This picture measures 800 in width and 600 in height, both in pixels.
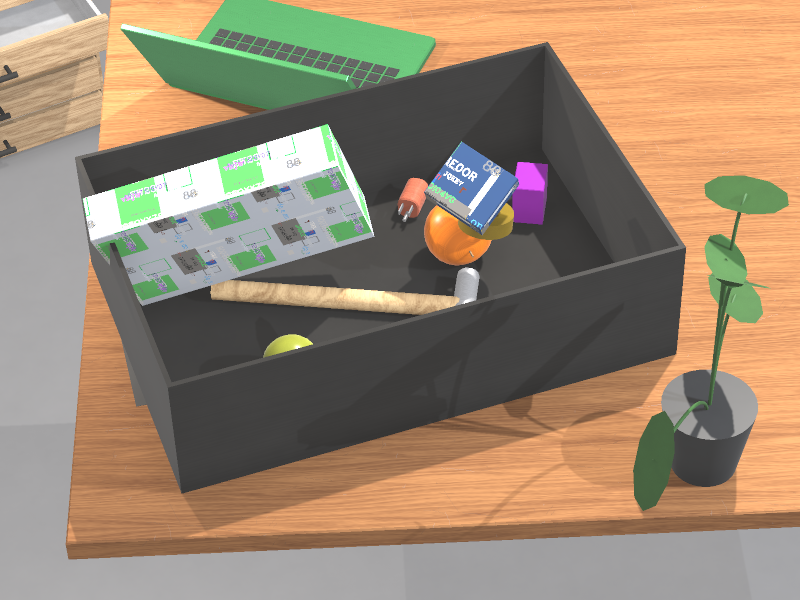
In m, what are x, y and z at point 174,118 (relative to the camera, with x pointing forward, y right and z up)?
(2.983, -0.296, 0.238)

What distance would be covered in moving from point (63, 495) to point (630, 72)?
1227 millimetres

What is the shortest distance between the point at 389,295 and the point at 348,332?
2.58 inches

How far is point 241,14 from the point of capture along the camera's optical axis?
3122 millimetres

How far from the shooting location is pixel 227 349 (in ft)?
8.766

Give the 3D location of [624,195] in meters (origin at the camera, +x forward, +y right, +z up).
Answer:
(2.668, 0.263, 0.122)

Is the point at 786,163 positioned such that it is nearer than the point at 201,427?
No

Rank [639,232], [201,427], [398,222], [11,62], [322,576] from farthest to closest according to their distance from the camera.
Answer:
1. [11,62]
2. [322,576]
3. [398,222]
4. [639,232]
5. [201,427]

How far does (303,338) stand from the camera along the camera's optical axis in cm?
259.8

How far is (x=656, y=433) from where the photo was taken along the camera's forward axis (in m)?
2.322

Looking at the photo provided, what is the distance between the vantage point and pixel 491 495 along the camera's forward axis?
98.65 inches

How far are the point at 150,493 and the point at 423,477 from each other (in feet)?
0.993

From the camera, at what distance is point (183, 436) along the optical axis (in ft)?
8.058

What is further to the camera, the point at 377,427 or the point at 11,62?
the point at 11,62

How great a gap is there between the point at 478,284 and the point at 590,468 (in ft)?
1.041

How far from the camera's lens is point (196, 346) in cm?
267.6

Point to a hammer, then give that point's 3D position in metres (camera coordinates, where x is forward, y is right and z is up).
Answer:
[348, 296], at (2.698, -0.061, 0.004)

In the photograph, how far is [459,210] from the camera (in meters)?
2.640

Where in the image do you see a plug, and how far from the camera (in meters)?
(412, 198), 2.811 meters
